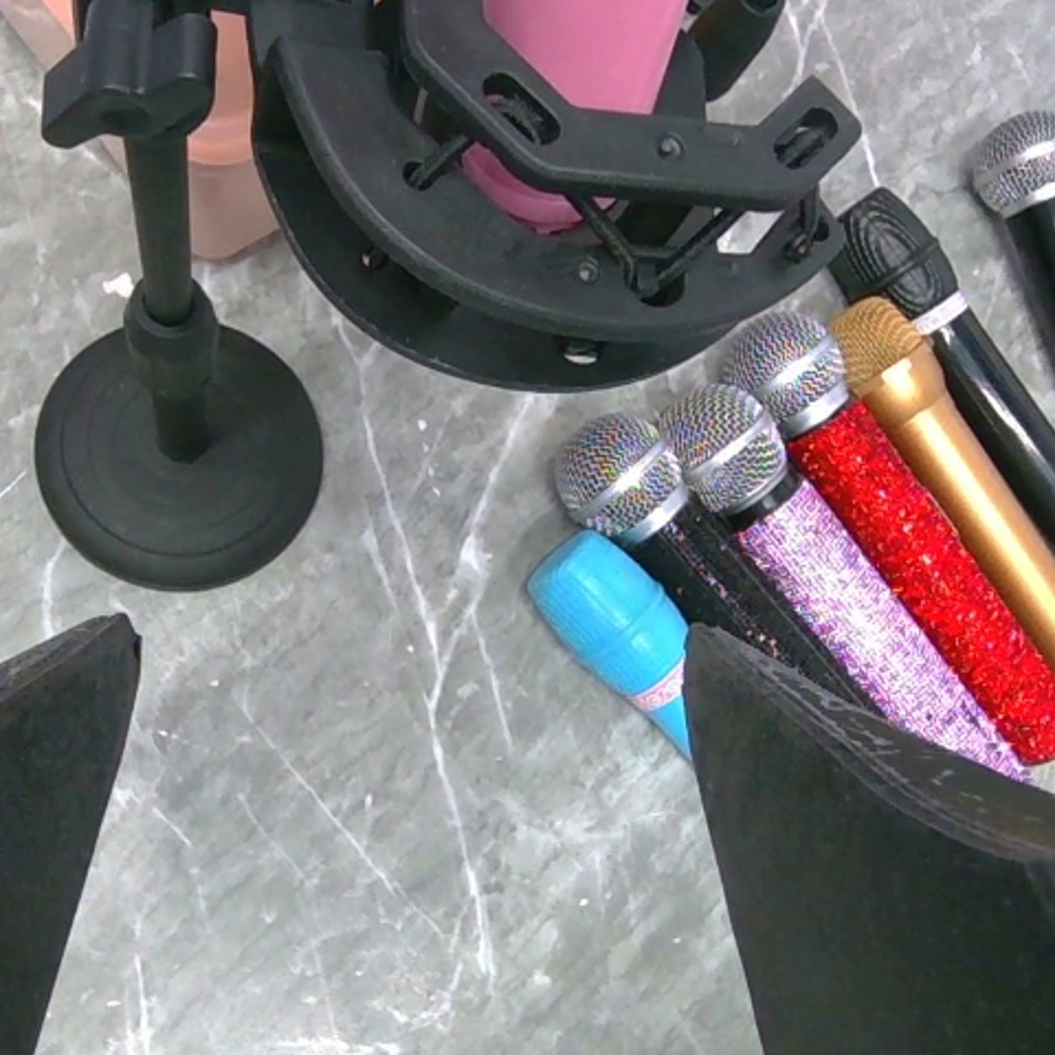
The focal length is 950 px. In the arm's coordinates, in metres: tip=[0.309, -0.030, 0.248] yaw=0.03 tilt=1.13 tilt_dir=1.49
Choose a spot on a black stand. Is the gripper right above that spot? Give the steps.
Black stand: at (179, 451)
Where the gripper would land: (299, 713)
Error right in the picture: about -0.051 m
Error up in the picture: about 0.093 m
Picture right, in the arm's axes = (cos(yaw), sin(yaw)) = (cos(0.03), sin(0.03)) = (1.000, 0.030)
Picture up, in the arm's axes = (-sin(yaw), cos(yaw)) = (-0.030, 1.000)
Move = error right * picture right + error up * picture up = -0.051 * (1.000, 0.030) + 0.093 * (-0.030, 1.000) = (-0.054, 0.091) m
Goal = tip + move = (0.309, -0.030) + (-0.054, 0.091) = (0.255, 0.061) m
Length of the move = sqrt((-0.054)^2 + 0.091^2) = 0.106 m
Lined up (within 0.02 m)? 0.106 >= 0.02, so no
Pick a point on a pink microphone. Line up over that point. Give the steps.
Pink microphone: at (594, 45)
Where the gripper would land: (299, 713)
Error right in the picture: about 0.018 m
Error up in the picture: about 0.081 m
Picture right, in the arm's axes = (cos(yaw), sin(yaw)) = (cos(0.03), sin(0.03)) = (1.000, 0.030)
Picture up, in the arm's axes = (-sin(yaw), cos(yaw)) = (-0.030, 1.000)
Move = error right * picture right + error up * picture up = 0.018 * (1.000, 0.030) + 0.081 * (-0.030, 1.000) = (0.016, 0.082) m
Goal = tip + move = (0.309, -0.030) + (0.016, 0.082) = (0.325, 0.052) m
Length of the move = sqrt(0.016^2 + 0.082^2) = 0.084 m
Lined up before moving (within 0.02 m)? 0.084 >= 0.02, so no
